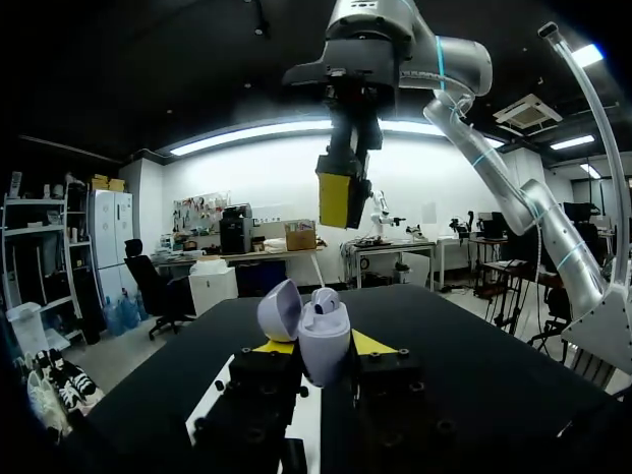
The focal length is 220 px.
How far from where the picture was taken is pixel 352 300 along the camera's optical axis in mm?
594

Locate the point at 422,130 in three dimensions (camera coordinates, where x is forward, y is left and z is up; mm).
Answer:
(2766, -1630, 1699)

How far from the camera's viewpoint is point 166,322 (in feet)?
6.34

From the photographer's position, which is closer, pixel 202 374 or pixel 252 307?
pixel 202 374

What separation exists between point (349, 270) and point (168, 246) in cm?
293.8

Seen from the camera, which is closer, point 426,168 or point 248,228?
point 248,228

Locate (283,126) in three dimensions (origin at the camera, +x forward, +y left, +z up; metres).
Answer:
(2.692, 0.467, 1.540)

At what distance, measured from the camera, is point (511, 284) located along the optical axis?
6.629ft

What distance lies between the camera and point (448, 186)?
304.2 centimetres

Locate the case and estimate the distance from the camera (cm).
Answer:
(324, 342), 8.5 cm

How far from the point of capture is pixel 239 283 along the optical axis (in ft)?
8.75

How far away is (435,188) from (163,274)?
479.6 centimetres

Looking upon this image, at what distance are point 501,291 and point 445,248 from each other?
1.21m

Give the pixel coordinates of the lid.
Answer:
(280,308)

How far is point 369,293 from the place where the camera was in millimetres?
645

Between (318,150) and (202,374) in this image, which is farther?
(318,150)

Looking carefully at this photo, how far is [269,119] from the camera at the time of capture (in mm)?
2713

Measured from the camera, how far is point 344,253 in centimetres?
286.2

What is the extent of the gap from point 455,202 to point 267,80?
11.497 feet
